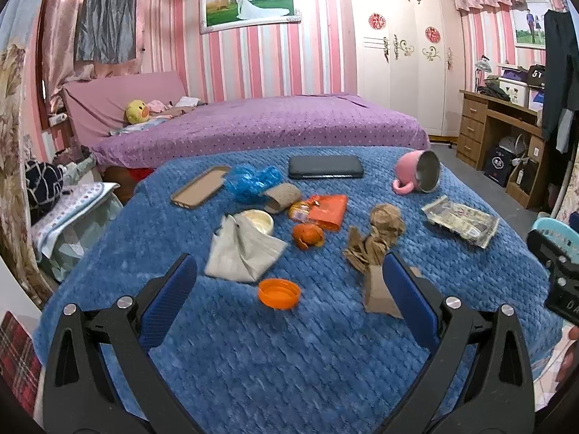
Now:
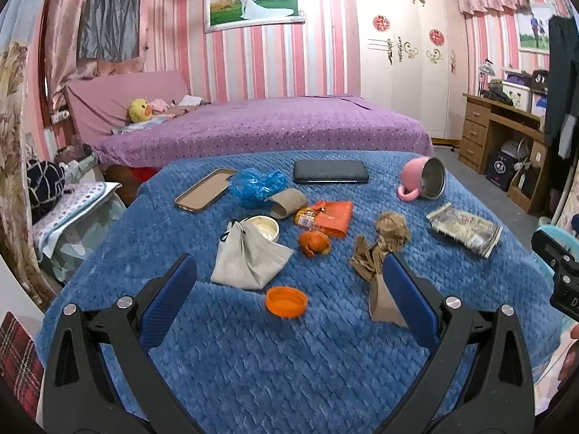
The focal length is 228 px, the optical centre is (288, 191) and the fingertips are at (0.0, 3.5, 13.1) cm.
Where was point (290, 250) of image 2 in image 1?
[284, 243]
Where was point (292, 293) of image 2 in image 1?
[286, 285]
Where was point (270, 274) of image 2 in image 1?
[264, 266]
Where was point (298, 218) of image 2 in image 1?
[292, 211]
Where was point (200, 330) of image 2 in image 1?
[194, 323]
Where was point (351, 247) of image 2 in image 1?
[345, 239]
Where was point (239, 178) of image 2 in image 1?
[234, 174]
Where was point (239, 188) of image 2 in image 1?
[234, 183]
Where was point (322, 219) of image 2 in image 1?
[316, 213]
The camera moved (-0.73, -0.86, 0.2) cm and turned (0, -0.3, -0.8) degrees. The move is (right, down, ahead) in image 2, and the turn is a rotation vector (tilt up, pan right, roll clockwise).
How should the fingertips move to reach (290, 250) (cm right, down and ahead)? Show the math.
Same point in image 1: (284, 243)
Lens distortion: small
Corrected for the turn = (284, 243) rotated by (0, 0.3, 0.8) degrees = (284, 243)
Parallax in y = 243 - 250 = -7 px, too small to triangulate
Depth by eye ~ 25.7 cm
Right of the camera ~ 0.2 cm
Down from the camera ~ 6.8 cm
From the fingertips = (right, down, depth) - fingertips = (0.2, 6.8, 25.7) - (0.0, 3.5, 13.1) = (0.2, 3.3, 12.6) cm
Would the fingertips close on that exact spot? no
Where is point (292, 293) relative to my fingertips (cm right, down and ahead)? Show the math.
Same point in image 1: (286, 285)
Lens distortion: small
Corrected for the turn = (286, 285) rotated by (0, 0.3, 0.8) degrees = (286, 285)
Parallax in y = 285 - 293 = -8 px, too small to triangulate
Depth by eye ~ 21.5 cm
Right of the camera ~ 0.5 cm
Down from the camera ~ 10.3 cm
From the fingertips = (right, down, depth) - fingertips = (0.5, 10.3, 21.5) - (0.0, 3.5, 13.1) = (0.5, 6.8, 8.4) cm
Would the fingertips close on that exact spot? no
